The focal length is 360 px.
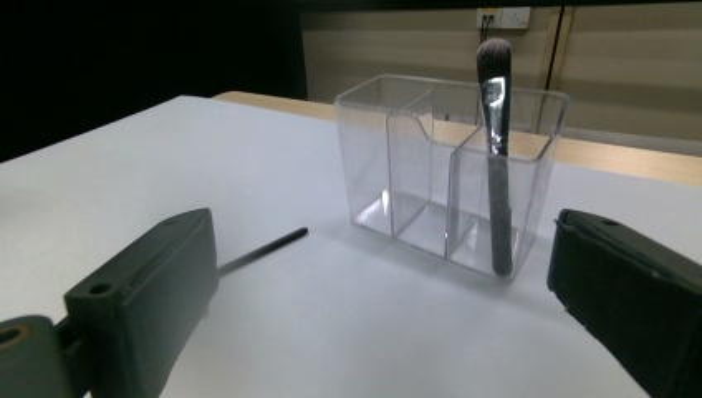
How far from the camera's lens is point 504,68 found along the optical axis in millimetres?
214

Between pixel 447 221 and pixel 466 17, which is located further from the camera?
pixel 466 17

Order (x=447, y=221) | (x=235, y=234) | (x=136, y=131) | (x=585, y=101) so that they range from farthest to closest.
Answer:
(x=585, y=101) → (x=136, y=131) → (x=235, y=234) → (x=447, y=221)

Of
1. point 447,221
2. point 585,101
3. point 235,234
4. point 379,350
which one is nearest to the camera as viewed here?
point 379,350

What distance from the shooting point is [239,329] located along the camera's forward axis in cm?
21.5

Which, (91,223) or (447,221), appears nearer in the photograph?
(447,221)

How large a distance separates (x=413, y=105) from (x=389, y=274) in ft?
0.37

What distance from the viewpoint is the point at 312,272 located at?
0.25 metres

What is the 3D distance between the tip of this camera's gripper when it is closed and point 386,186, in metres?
0.13

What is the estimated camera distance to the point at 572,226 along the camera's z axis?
79mm

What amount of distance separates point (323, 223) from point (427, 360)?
0.456ft

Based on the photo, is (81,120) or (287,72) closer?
(81,120)

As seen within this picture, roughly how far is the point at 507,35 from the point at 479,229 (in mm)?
1289

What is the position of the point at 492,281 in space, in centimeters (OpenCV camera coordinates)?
(8.9, 5.2, 22.3)

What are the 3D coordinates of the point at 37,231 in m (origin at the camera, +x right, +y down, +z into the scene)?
(-0.289, 0.031, 0.329)

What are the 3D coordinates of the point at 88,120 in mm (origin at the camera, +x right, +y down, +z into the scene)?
(-608, -181, 829)

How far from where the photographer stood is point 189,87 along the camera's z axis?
3.334 feet

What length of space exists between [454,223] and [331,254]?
0.297 ft

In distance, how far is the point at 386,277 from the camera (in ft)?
0.77

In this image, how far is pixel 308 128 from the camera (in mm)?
455

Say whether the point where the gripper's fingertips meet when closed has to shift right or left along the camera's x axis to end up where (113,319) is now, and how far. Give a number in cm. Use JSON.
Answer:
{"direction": "left", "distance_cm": 4.5}

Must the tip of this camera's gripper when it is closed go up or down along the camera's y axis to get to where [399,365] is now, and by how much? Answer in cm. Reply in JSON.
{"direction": "down", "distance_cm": 8.0}

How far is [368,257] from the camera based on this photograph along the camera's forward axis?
0.25 meters

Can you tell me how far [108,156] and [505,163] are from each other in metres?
0.47

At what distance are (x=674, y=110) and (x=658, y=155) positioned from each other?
1080 mm

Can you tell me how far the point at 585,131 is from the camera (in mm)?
1301

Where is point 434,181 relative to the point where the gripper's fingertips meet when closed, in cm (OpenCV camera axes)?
(4.1, -1.6, 10.2)
